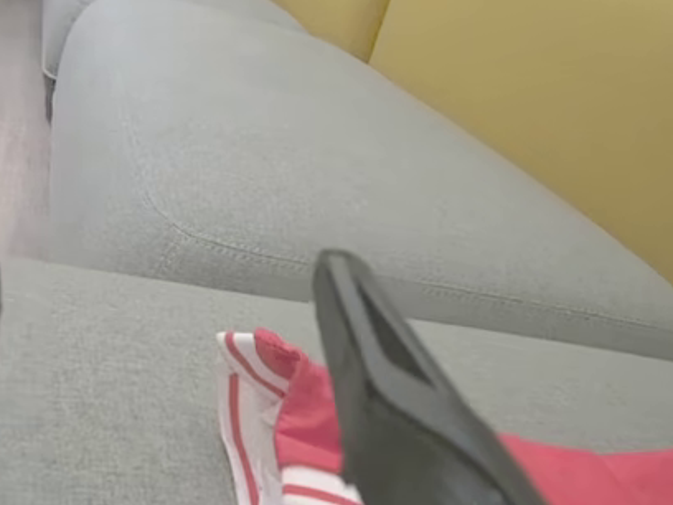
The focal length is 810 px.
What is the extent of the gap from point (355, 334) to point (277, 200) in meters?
0.579

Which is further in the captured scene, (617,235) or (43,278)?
(617,235)

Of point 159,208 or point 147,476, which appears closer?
point 147,476

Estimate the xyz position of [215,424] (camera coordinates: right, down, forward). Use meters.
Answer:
(-0.047, 0.067, 0.313)

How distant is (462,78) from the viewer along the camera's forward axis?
138.9cm

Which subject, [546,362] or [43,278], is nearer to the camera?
[43,278]

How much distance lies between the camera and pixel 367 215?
702 mm

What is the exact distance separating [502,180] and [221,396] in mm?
671

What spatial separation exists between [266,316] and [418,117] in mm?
725

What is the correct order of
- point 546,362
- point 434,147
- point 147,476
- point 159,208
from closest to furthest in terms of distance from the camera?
point 147,476, point 546,362, point 159,208, point 434,147

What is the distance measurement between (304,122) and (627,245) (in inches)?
15.44

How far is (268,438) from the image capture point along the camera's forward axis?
300mm

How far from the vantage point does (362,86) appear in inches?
46.71

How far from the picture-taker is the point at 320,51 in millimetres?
1425

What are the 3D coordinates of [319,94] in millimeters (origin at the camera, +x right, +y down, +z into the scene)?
(-23, -198, 1028)

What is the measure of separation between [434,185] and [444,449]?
29.19 inches

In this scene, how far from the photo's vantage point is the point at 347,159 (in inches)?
31.12

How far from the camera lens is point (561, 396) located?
45.5cm

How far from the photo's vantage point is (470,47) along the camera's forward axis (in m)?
1.391

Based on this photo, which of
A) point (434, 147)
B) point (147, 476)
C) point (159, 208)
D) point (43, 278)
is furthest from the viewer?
point (434, 147)

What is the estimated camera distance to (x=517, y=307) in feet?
2.316

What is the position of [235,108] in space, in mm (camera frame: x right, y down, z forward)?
(-106, -153, 849)

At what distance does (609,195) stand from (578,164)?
2.96 inches
